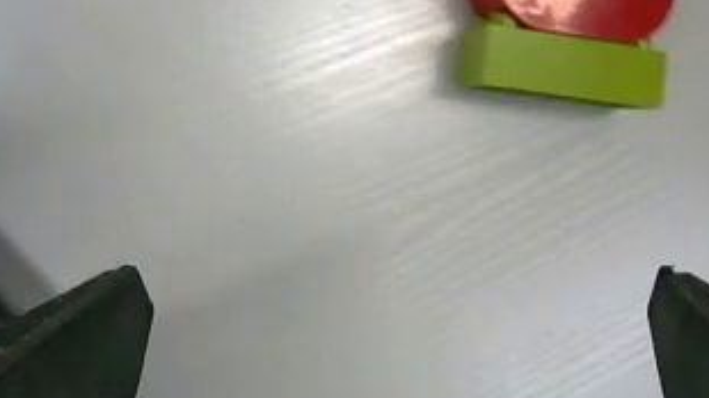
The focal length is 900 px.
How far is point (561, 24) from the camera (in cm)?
29.0
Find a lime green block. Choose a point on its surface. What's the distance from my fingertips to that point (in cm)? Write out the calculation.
Where the fingertips would meet: at (395, 291), depth ≈ 14.9 cm
Lime green block: at (506, 58), depth ≈ 28.7 cm
Ahead = object depth - fingertip depth = 28.7 - 14.9 = 13.8 cm
Right of the fingertips ≈ 2.9 cm
Down from the fingertips ≈ -5.7 cm
Distance = sqrt(ahead^2 + right^2 + down^2) = sqrt(13.8^2 + 2.9^2 + (-5.7)^2) = 15.2 cm
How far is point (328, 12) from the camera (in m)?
0.30
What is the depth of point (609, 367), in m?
0.33
